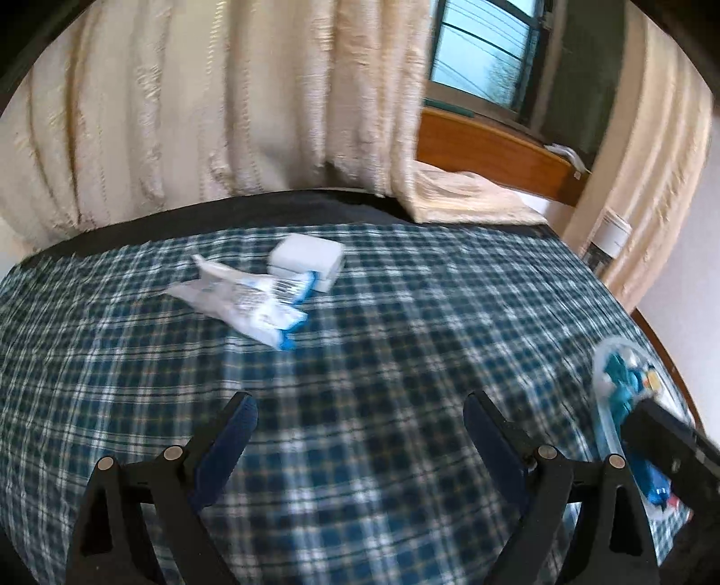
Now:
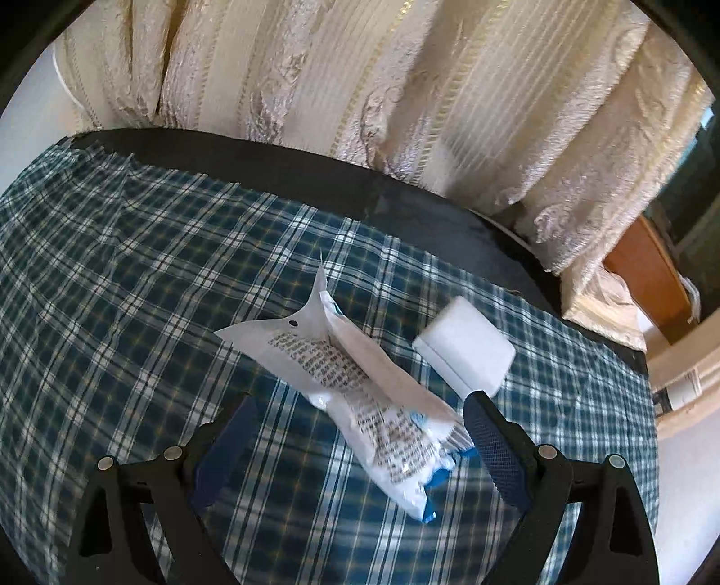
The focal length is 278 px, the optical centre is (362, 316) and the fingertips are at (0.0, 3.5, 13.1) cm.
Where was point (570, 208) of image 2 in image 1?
[349, 142]
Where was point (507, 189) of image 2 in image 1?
[312, 159]
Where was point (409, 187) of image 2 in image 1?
[260, 196]
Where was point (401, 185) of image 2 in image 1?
[254, 197]
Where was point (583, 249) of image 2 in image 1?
[384, 163]
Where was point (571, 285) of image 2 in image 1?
[403, 195]
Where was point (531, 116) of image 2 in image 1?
[295, 108]
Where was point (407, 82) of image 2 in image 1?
[226, 129]
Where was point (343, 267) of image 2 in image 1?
[219, 254]
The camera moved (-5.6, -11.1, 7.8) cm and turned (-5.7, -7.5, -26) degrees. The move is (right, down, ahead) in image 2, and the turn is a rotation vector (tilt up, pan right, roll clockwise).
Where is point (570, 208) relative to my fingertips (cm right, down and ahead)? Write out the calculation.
Same point in image 1: (349, 142)
Lens distortion: too large to triangulate
Depth by eye ≈ 16.5 cm
Right of the camera ≈ 16.9 cm
Down from the camera ≈ -8.7 cm
Offset = (right, down, depth) - fingertips = (16.9, -8.7, 16.5) - (0.0, 3.5, 13.1) = (16.9, -12.2, 3.4) cm
Would closing now pinch that exact spot? no
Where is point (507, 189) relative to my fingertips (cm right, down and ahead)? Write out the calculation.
Same point in image 1: (312, 159)
Lens distortion: too large to triangulate
Depth by eye ≈ 20.4 cm
Right of the camera ≈ 12.9 cm
Down from the camera ≈ -11.3 cm
Offset = (right, down, depth) - fingertips = (12.9, -11.3, 20.4) - (0.0, 3.5, 13.1) = (12.9, -14.8, 7.3) cm
Would closing now pinch that exact spot? no
